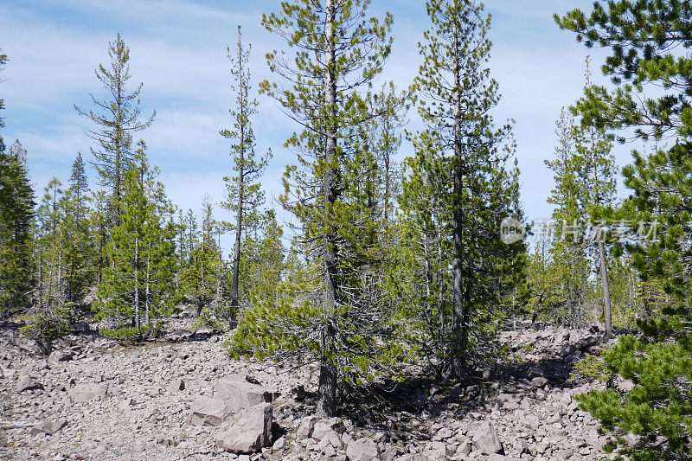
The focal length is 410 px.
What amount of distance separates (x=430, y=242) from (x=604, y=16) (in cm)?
739

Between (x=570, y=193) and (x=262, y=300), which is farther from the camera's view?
(x=570, y=193)

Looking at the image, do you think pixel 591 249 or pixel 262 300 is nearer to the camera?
pixel 262 300

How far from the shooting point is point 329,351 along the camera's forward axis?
9.09 meters

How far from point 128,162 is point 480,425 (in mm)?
23081

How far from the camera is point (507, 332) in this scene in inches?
944

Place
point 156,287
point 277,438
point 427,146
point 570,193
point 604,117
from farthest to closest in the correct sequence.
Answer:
point 570,193 > point 156,287 > point 427,146 > point 277,438 > point 604,117

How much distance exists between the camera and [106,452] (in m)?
8.67

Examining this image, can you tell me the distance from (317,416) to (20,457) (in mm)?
6061

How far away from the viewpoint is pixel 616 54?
23.8ft

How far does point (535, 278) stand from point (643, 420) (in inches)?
978

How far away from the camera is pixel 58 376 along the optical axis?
45.8ft

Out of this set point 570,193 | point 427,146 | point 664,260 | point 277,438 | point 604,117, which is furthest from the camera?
point 570,193

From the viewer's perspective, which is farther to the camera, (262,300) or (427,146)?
(427,146)

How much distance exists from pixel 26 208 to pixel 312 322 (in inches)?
1581

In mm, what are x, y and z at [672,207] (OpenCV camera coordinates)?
(4857, -347, 6113)

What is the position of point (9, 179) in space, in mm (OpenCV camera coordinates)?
(-21438, -3256, 26219)

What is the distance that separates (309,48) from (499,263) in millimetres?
8891

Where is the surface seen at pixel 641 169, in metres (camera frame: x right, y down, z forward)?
(4.71, -0.98, 6.55)

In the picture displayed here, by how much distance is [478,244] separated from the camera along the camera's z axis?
1330 centimetres

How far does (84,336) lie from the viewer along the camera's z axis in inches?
776

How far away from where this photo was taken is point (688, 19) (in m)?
6.61

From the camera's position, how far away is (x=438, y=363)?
13.5 meters
